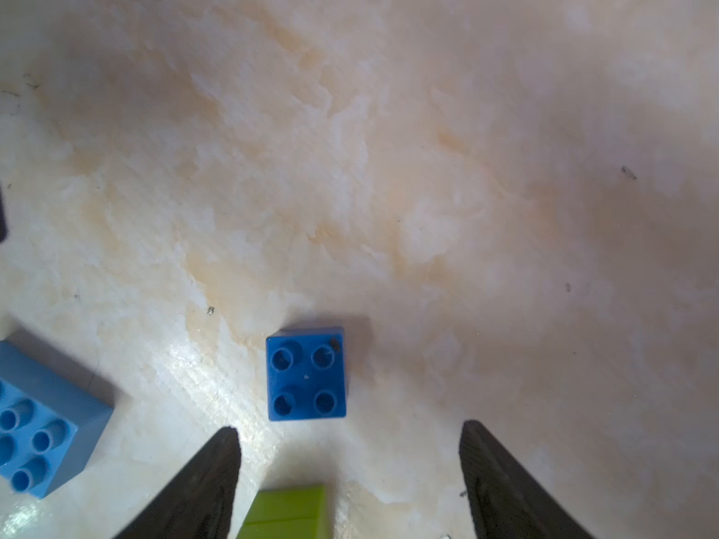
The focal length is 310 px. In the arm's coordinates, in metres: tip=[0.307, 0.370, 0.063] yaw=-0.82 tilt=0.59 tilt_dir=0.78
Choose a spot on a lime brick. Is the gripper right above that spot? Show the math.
Lime brick: pixel (286, 517)
Going straight down, the gripper lands at: (353, 397)
Error right in the picture ≈ -0.026 m
Error up in the picture ≈ -0.038 m
Picture right, in the arm's axes = (cos(yaw), sin(yaw)) = (cos(-0.82), sin(-0.82)) = (0.682, -0.731)
Picture up, in the arm's axes = (-sin(yaw), cos(yaw)) = (0.731, 0.682)
Move = error right × picture right + error up × picture up = -0.026 × (0.682, -0.731) + (-0.038) × (0.731, 0.682) = (-0.046, -0.007) m
Goal = tip + move = (0.307, 0.370) + (-0.046, -0.007) = (0.261, 0.363) m
Distance to move = √((-0.046)² + (-0.007)²) = 0.047 m
Lined up (within 0.02 m)? 0.047 ≥ 0.02, so no
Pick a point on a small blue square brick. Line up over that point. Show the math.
Small blue square brick: pixel (306, 374)
Going straight down, the gripper lands at: (353, 397)
Error right in the picture ≈ -0.019 m
Error up in the picture ≈ 0.013 m
Picture right, in the arm's axes = (cos(yaw), sin(yaw)) = (cos(-0.82), sin(-0.82)) = (0.682, -0.731)
Picture up, in the arm's axes = (-sin(yaw), cos(yaw)) = (0.731, 0.682)
Move = error right × picture right + error up × picture up = -0.019 × (0.682, -0.731) + 0.013 × (0.731, 0.682) = (-0.003, 0.023) m
Goal = tip + move = (0.307, 0.370) + (-0.003, 0.023) = (0.304, 0.393) m
Distance to move = √((-0.003)² + 0.023²) = 0.023 m
Lined up already (within 0.02 m)? 0.023 ≥ 0.02, so no
